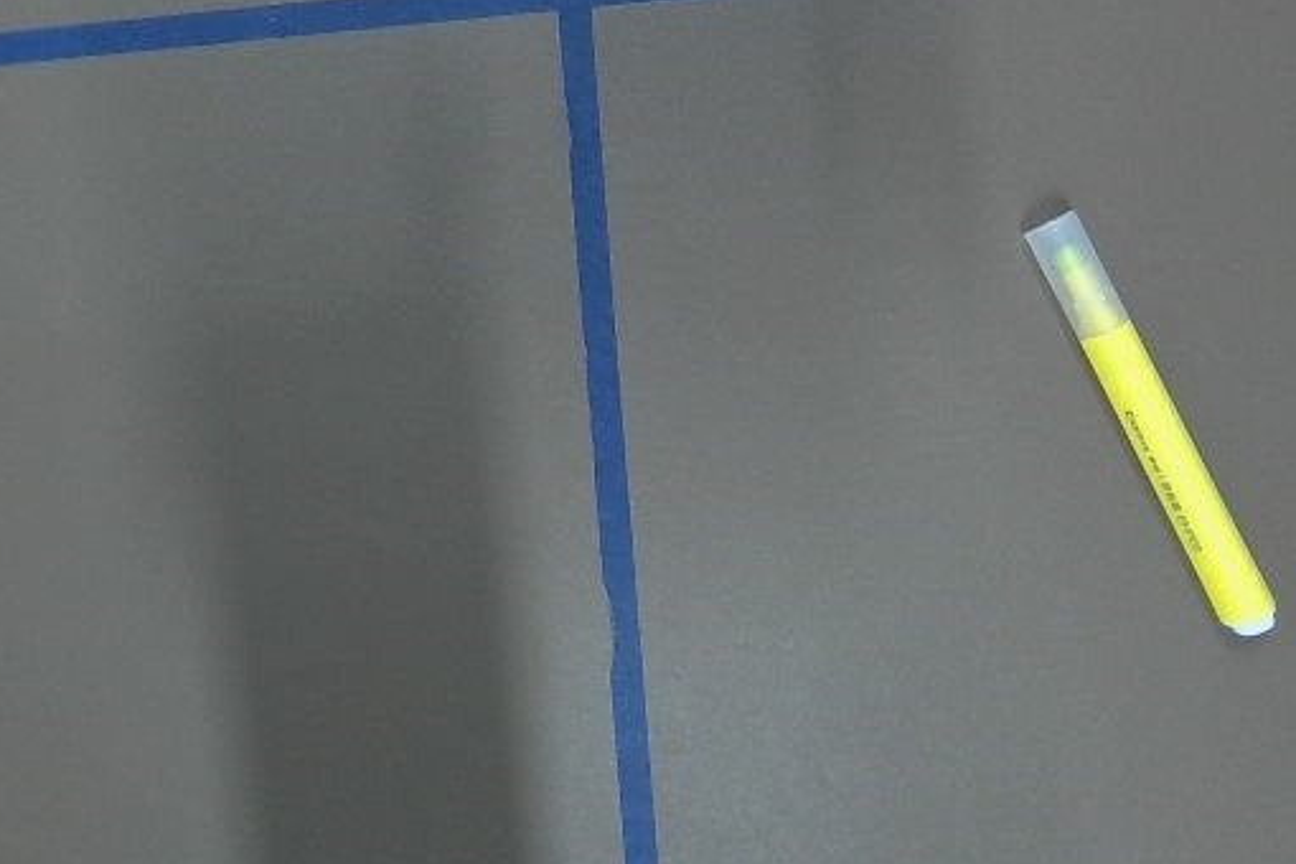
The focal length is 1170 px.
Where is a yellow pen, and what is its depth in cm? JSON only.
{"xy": [1063, 252], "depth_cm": 34.5}
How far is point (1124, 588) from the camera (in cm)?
35.3
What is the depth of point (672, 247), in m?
0.357
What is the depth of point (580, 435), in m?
0.361
